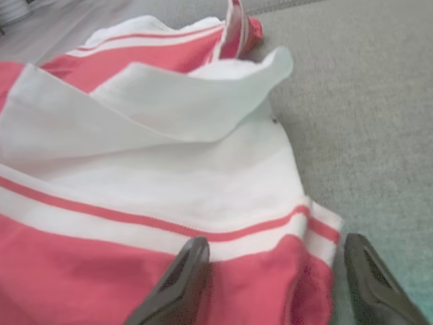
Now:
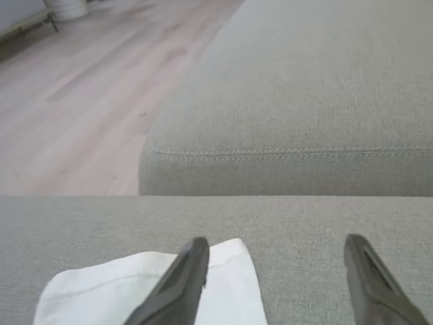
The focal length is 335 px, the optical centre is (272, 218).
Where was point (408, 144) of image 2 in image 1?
out of view
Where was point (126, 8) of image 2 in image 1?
[68, 0]
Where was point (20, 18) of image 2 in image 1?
out of view
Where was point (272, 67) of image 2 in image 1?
out of view
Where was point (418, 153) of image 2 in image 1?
out of view
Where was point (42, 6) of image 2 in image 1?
out of view
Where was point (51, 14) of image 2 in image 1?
out of view
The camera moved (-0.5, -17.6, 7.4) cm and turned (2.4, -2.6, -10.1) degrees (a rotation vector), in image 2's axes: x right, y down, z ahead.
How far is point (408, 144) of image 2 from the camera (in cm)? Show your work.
Match in image 1: out of view, so can't triangulate
Depth ≈ 35.8 cm
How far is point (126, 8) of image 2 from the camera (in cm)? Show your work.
Match in image 1: (68, 0)
Lens distortion: too large to triangulate
Depth ≈ 271.9 cm
